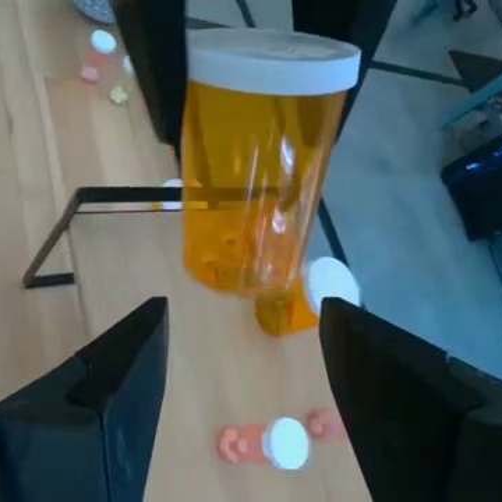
Euclidean distance to the orange medicine bottle near x=254, y=181 from fingertips (millimetres)	37
